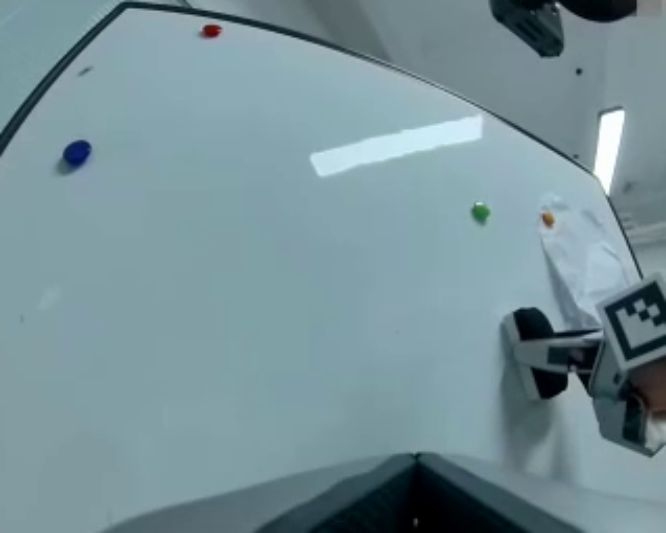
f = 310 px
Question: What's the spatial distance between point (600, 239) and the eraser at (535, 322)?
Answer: Straight line: 393mm.

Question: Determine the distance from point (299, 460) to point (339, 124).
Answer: They're about 401mm apart.

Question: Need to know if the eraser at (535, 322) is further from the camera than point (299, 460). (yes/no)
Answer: Yes

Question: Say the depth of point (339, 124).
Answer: 425mm.

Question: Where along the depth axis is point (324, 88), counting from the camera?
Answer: Looks like 458mm.

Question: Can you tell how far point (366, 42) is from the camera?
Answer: It's 1935mm away.

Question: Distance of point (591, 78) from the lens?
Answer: 1700mm, roughly.

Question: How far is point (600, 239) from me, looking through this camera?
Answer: Somewhere near 508mm.

